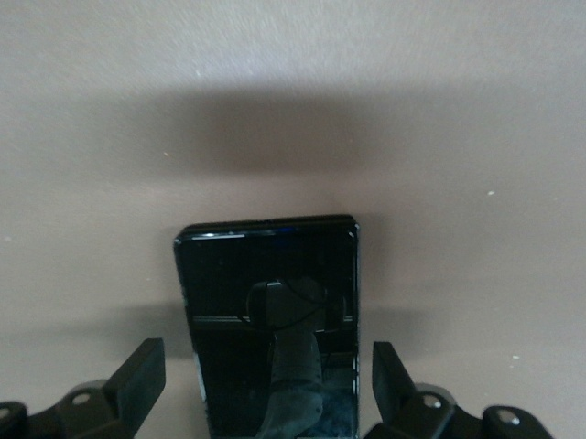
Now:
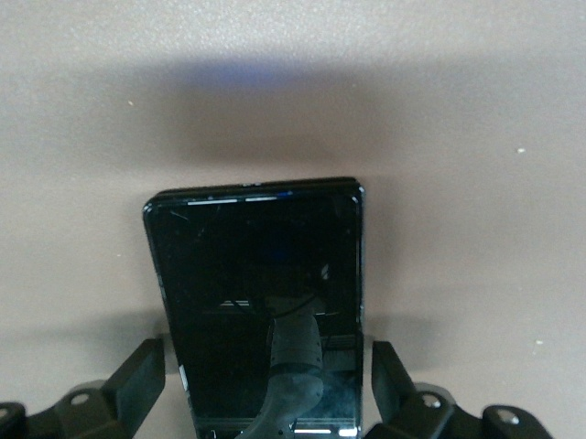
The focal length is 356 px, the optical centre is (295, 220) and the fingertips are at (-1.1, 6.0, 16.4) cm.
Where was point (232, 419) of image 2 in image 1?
[242, 429]
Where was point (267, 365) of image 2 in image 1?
[268, 381]
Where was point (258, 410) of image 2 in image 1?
[260, 425]
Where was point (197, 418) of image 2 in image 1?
[212, 425]
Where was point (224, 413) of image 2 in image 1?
[237, 420]
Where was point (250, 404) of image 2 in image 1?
[259, 414]
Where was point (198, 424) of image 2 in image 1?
[212, 430]
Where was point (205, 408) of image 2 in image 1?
[219, 413]
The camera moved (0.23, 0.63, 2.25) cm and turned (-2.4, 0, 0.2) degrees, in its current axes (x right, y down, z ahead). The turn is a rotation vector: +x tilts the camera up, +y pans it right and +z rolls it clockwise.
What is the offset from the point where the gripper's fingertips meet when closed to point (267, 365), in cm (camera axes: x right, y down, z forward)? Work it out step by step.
Same point in image 1: (268, 381)
Lens distortion: small
Without the rotation = (268, 381) rotated by (2.4, 0, -0.2) degrees = (269, 363)
Parallax in x = 269 − 267 = 2 px, too small to triangulate
Depth by eye ≈ 13.6 cm
Right of the camera = (x − centre x) × depth / focal length = (267 − 295) × 13.6 / 356 = -1.1 cm
Down from the camera = (y − centre y) × depth / focal length = (365 − 220) × 13.6 / 356 = 5.5 cm
From the fingertips = (right, down, depth) − fingertips = (-1.1, 5.5, 13.6) − (-1.1, 6.0, 16.4) = (0.0, -0.5, -2.8) cm
Between the fingers? maybe
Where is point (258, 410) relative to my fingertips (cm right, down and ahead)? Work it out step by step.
Same point in image 1: (260, 425)
Lens distortion: small
Without the rotation = (260, 425) rotated by (2.4, 0, -0.2) degrees = (261, 406)
Parallax in y = 406 − 410 = -4 px, too small to triangulate
Depth by eye ≈ 14.5 cm
Right of the camera = (x − centre x) × depth / focal length = (258 − 295) × 14.5 / 356 = -1.5 cm
Down from the camera = (y − centre y) × depth / focal length = (410 − 220) × 14.5 / 356 = 7.7 cm
From the fingertips = (right, down, depth) − fingertips = (-1.5, 7.7, 14.5) − (-1.1, 6.0, 16.4) = (-0.4, 1.7, -1.9) cm
Between the fingers? maybe
